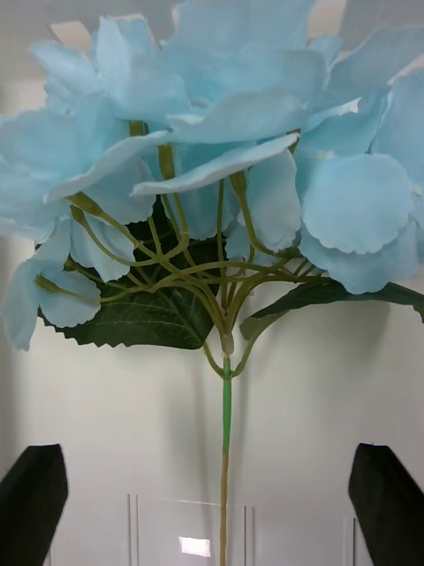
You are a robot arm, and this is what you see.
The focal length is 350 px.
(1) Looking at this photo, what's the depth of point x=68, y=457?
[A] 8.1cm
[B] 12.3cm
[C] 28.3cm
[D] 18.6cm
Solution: D
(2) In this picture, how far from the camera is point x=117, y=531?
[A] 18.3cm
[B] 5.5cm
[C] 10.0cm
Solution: A
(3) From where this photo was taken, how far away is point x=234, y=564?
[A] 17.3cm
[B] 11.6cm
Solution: A
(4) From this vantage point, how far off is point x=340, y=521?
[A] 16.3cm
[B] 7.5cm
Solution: A
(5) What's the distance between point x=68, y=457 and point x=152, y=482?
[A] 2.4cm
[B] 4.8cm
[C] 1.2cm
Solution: B
